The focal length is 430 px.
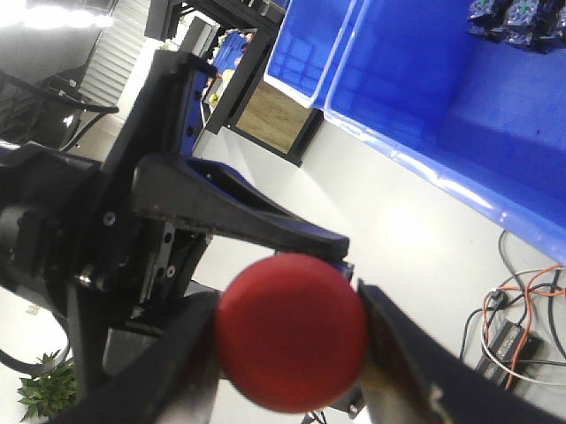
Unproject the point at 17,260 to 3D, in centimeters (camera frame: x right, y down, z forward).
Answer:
(-9.5, 2.1, 15.9)

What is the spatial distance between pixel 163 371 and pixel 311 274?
40 millimetres

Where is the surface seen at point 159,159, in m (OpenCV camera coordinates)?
(-0.043, -0.015, 0.156)

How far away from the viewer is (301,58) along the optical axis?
977 millimetres

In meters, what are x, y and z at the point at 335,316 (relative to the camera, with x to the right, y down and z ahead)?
(0.013, 0.026, 0.100)

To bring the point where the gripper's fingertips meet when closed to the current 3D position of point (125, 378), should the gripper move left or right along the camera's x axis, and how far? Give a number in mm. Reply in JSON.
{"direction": "left", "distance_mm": 29}

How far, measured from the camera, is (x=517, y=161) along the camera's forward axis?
0.449 metres

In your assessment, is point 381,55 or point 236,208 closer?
point 236,208

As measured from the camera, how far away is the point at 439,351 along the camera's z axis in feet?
0.267

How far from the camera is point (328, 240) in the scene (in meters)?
0.148

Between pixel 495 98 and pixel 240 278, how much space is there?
1.610 ft

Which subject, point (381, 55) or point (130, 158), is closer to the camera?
point (130, 158)

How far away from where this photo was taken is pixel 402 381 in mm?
82

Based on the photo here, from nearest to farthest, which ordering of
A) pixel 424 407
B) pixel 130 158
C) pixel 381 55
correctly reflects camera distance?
pixel 424 407, pixel 130 158, pixel 381 55

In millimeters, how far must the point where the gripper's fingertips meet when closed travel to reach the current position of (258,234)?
40

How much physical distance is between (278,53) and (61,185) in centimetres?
86.6

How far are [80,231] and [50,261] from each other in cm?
1.4

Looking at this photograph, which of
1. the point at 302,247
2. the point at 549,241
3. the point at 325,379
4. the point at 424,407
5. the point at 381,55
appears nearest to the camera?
the point at 424,407

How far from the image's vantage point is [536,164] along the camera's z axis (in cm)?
42.7

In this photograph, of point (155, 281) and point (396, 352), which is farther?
point (155, 281)

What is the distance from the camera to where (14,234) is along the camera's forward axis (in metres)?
0.167

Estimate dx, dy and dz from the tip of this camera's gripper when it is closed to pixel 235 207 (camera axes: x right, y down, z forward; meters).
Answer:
(-0.018, -0.030, 0.034)

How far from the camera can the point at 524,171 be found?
1.433ft

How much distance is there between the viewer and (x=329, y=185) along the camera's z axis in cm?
222.8

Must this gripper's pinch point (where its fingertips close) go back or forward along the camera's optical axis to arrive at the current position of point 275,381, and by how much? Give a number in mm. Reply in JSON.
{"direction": "back", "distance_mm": 19}

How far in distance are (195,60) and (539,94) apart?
40.7 cm

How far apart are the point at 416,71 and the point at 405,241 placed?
2.602 ft
